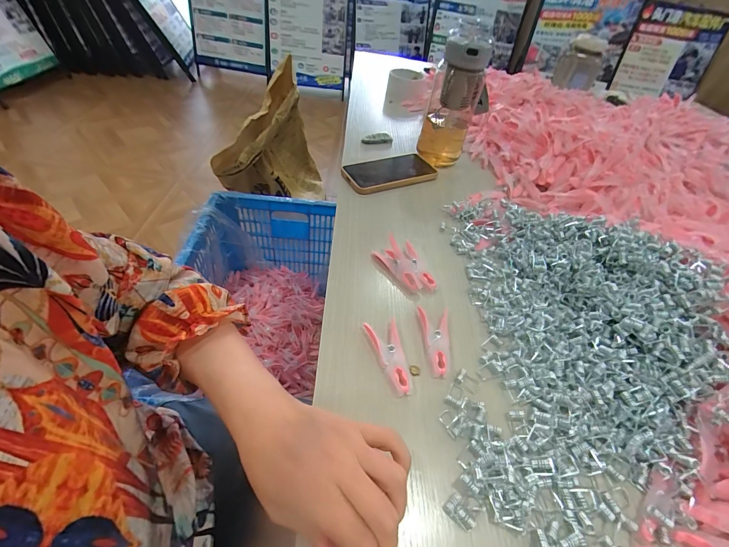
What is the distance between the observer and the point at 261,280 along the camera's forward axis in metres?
1.142

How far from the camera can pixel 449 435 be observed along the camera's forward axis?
0.282 m

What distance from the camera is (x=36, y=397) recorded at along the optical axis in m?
0.189

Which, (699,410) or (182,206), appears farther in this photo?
(182,206)

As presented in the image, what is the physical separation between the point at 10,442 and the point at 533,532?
0.329 m

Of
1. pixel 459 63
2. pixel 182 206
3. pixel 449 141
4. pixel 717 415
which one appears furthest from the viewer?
pixel 182 206

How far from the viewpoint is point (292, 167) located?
1405mm

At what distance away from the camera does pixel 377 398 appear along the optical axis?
0.302 meters

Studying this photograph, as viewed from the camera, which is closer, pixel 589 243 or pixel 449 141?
pixel 589 243

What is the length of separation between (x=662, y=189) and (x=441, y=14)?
202.9 cm

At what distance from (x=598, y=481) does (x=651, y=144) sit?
0.796 metres

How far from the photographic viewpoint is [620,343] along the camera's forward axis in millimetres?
332

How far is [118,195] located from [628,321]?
198.3 cm

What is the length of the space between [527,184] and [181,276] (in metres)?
0.545

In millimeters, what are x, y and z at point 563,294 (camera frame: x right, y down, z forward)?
(238, 25, 395)

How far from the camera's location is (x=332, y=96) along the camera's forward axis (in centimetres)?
262.6

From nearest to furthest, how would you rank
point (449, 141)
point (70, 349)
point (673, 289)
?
point (70, 349), point (673, 289), point (449, 141)

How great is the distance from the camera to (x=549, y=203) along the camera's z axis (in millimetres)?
544

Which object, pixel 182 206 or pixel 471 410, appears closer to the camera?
pixel 471 410

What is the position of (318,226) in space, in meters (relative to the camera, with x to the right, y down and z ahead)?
(-0.155, -0.157, 1.103)

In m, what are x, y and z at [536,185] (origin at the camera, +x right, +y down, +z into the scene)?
(0.294, -0.151, 0.566)

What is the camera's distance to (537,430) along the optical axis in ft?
0.940

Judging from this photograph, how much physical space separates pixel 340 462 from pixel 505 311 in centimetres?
25.2
